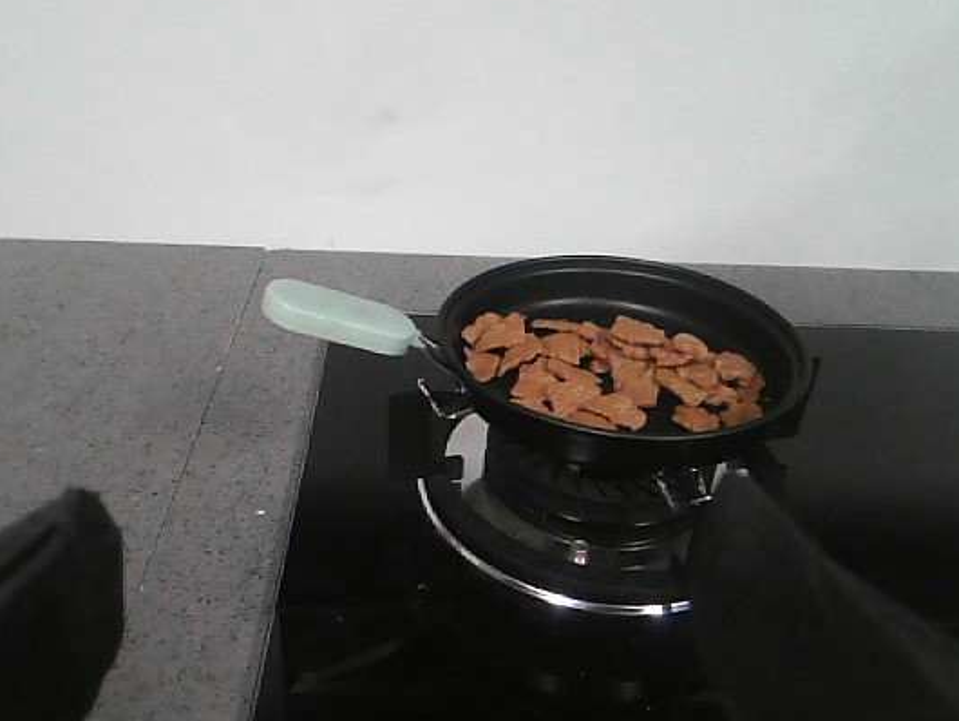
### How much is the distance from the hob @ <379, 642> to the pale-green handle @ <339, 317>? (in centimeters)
approximately 13.2 centimeters

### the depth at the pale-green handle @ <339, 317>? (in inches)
approximately 14.2 inches

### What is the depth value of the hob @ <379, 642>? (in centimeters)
approximately 35.9 centimeters

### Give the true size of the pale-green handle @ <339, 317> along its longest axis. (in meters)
approximately 0.067 meters

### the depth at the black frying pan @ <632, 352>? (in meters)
approximately 0.409 meters

